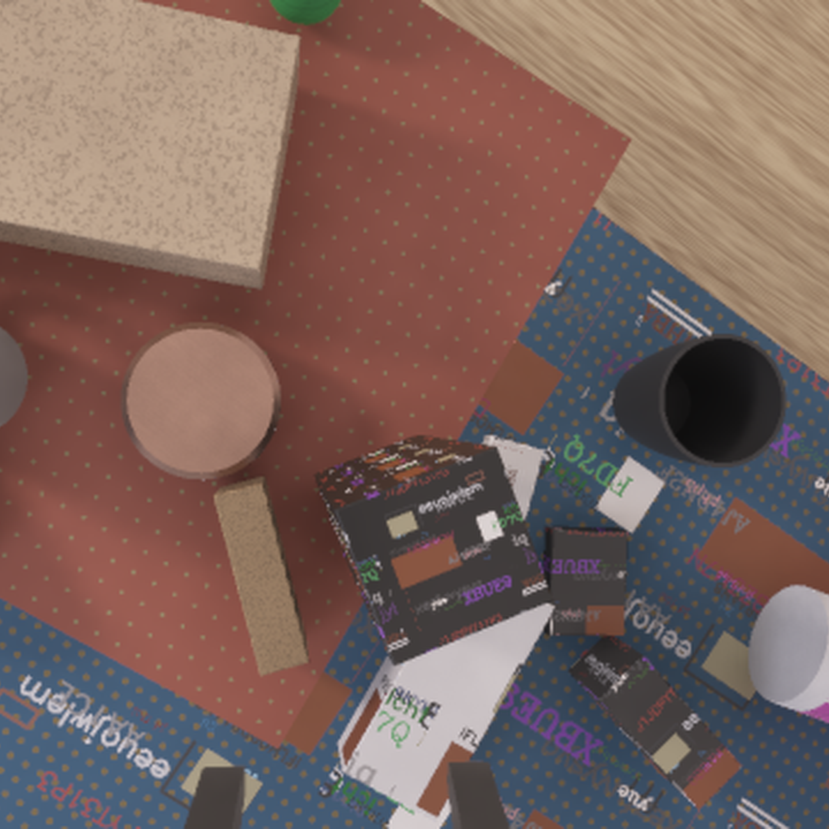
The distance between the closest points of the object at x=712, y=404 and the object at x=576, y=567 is 5 centimeters.
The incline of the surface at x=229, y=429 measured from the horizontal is 0 degrees.
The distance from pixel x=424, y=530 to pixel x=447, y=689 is 19 centimeters.
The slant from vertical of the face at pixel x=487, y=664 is 90 degrees.
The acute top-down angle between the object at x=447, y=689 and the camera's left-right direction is 60 degrees.
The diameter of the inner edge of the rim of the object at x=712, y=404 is 6 centimeters.
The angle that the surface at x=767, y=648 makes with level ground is 90 degrees.
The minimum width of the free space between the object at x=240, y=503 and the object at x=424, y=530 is 3 centimeters.
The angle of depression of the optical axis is 81 degrees.
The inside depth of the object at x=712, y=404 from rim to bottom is 8 centimeters.
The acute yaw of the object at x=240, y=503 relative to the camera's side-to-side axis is 76 degrees.
